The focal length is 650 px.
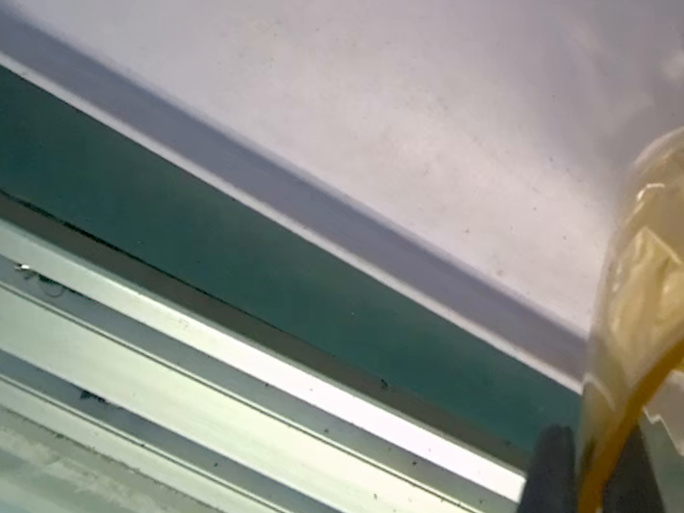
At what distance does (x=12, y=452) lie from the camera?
0.28 m

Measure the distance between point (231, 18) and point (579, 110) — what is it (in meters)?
0.10

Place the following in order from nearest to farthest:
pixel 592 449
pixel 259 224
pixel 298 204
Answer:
pixel 592 449
pixel 298 204
pixel 259 224

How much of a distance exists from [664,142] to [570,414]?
0.09 metres

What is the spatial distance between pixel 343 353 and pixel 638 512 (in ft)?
0.48

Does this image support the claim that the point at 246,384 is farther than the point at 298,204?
Yes

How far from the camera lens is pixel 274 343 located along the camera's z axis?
0.23 meters

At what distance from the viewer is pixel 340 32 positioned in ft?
0.57

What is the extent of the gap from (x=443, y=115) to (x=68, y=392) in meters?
0.16

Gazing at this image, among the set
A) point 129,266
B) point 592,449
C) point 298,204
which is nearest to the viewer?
point 592,449

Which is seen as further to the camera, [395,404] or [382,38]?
[395,404]

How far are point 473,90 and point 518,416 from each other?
0.319 ft

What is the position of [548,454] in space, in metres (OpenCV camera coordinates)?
(0.027, 0.024, 0.088)

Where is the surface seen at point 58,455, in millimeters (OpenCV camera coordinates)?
(-82, 54, 271)

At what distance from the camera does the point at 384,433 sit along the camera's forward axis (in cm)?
22.7

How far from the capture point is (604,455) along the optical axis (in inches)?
3.22

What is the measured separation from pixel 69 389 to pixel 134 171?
3.05 inches

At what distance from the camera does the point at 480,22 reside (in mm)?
159

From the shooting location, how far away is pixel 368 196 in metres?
0.19

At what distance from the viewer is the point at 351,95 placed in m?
0.18

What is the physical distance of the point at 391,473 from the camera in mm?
231

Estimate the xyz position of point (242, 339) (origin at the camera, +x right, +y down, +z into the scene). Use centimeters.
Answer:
(-2.6, 2.1, 23.1)

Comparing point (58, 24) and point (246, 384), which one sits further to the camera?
point (246, 384)
